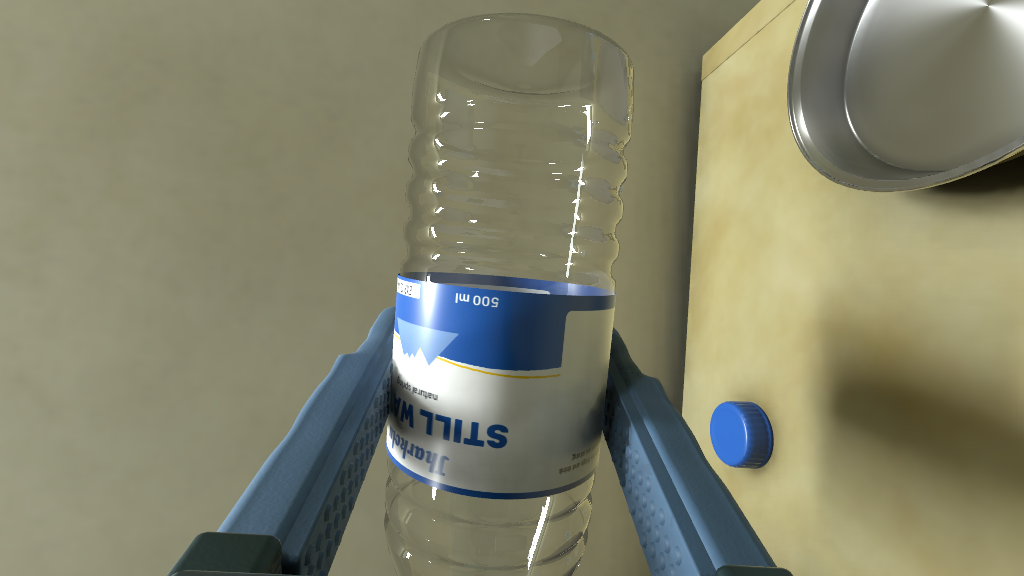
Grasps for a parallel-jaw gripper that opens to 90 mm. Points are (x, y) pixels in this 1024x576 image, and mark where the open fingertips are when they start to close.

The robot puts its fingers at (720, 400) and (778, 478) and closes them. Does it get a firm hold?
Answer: Yes

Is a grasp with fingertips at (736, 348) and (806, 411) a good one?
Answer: No

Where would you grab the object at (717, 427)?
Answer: [[741, 380], [751, 493]]

